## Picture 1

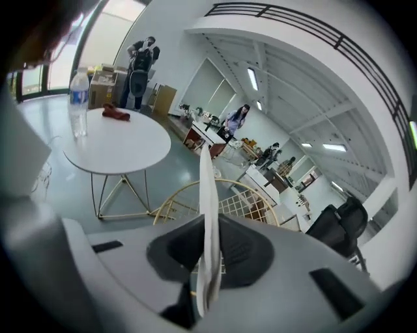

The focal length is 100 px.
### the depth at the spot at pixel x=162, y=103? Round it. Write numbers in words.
Two hundred sixty-one centimetres

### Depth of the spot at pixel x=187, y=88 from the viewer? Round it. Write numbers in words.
Three hundred one centimetres

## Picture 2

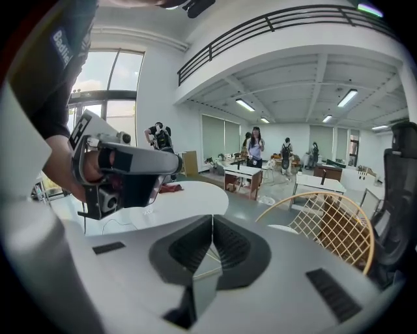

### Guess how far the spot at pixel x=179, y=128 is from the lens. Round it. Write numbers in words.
Three hundred sixteen centimetres

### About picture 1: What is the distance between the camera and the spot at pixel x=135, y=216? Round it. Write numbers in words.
Sixty-three centimetres

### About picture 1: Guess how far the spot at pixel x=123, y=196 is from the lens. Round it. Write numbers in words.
Sixty-seven centimetres

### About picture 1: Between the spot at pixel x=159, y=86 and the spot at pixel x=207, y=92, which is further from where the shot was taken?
The spot at pixel x=207, y=92

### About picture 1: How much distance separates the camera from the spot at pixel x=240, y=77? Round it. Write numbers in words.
Three hundred twenty-eight centimetres

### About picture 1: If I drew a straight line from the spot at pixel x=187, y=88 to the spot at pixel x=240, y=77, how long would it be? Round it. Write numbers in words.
Two hundred thirty-five centimetres

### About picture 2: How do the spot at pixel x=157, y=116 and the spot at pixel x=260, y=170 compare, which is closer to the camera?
The spot at pixel x=260, y=170

